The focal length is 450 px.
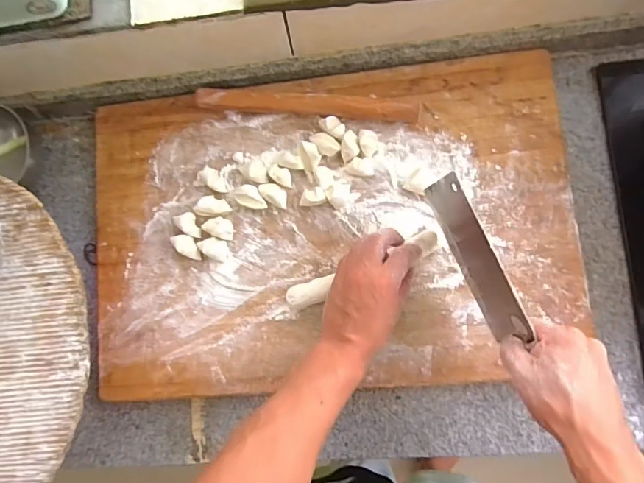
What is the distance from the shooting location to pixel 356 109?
0.560 metres

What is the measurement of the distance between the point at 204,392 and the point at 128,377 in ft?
0.331

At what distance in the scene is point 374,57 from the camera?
1.890 ft

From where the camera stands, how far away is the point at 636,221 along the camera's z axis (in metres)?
0.557

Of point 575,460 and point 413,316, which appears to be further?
point 413,316

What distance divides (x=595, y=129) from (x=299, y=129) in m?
0.370

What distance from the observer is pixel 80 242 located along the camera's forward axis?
0.612 m

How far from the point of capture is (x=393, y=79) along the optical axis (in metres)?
0.585

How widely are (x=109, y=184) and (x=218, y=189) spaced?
152 millimetres

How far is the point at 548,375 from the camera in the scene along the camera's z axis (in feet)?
1.256

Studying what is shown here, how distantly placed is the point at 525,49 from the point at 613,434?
17.43 inches

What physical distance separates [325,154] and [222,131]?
141mm

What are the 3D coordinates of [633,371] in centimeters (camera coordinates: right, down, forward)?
(35.8, 15.0, 54.5)

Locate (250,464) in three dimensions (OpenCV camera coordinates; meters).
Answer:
(-0.060, 0.185, 0.375)

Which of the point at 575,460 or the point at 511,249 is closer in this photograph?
the point at 575,460

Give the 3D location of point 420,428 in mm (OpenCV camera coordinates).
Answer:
(117, 224, 550)

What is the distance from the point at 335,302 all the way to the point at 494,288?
0.160 metres

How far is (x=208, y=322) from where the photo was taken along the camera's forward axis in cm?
56.0

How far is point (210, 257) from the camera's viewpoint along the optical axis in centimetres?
55.9

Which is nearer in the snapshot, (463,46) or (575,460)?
(575,460)

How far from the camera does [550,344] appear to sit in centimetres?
39.9
